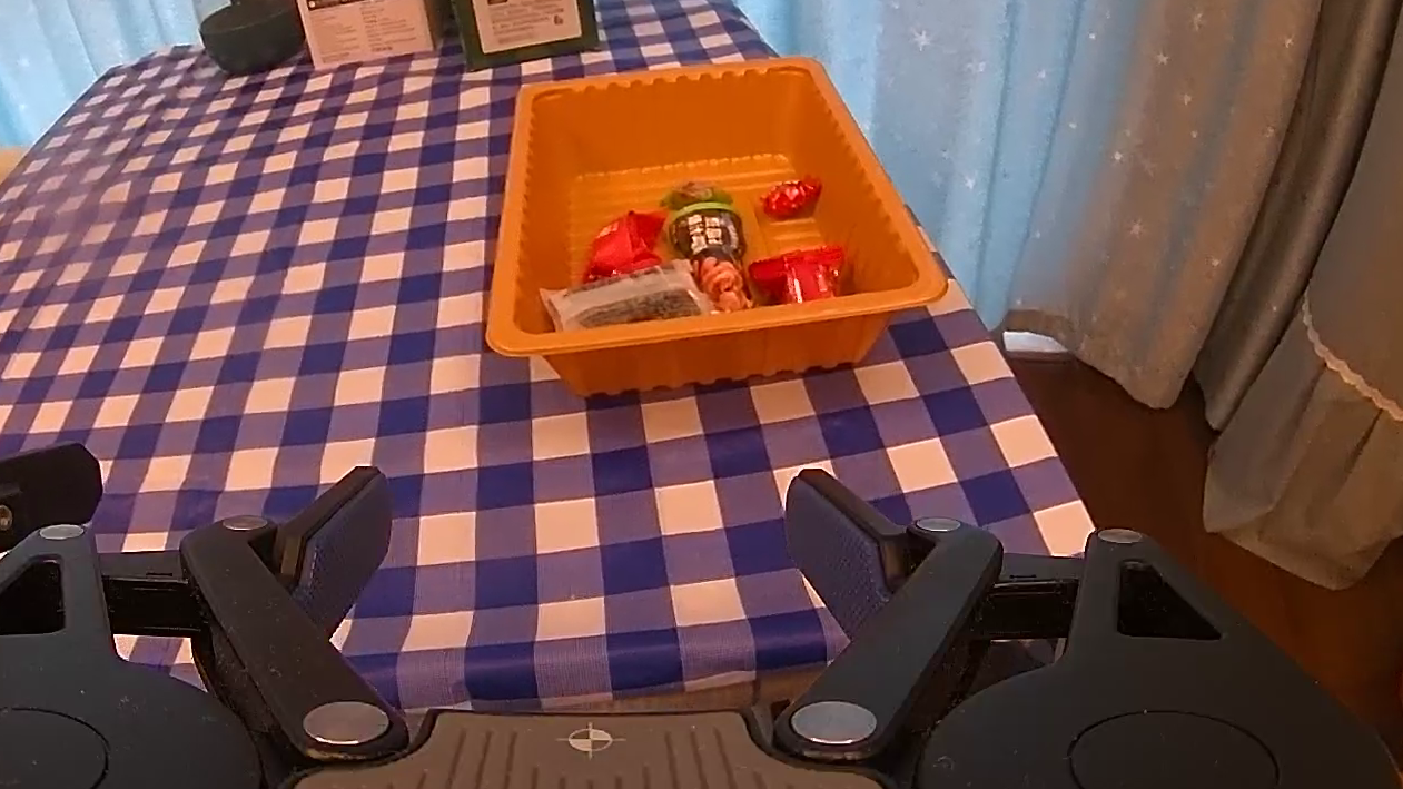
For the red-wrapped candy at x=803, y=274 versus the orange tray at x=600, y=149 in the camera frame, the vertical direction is down.
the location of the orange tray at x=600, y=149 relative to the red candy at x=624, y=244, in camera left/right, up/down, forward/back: 0.5 inches to the left, 2.9 inches up and 4.1 inches forward
